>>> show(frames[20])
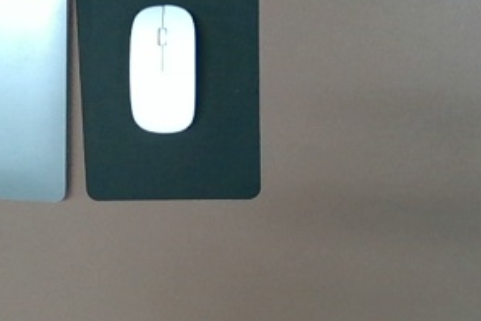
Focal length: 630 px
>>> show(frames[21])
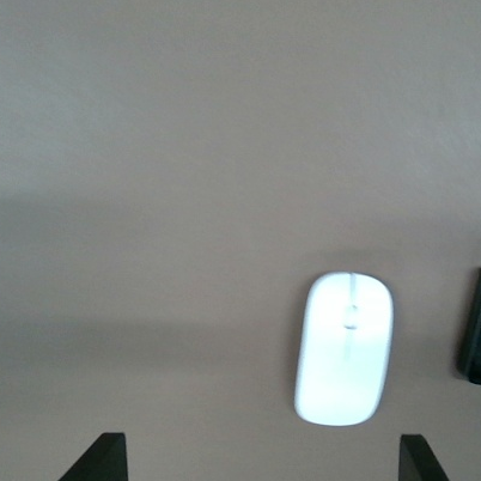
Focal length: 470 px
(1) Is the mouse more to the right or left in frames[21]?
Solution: Right
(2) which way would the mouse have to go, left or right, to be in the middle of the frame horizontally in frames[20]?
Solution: Right
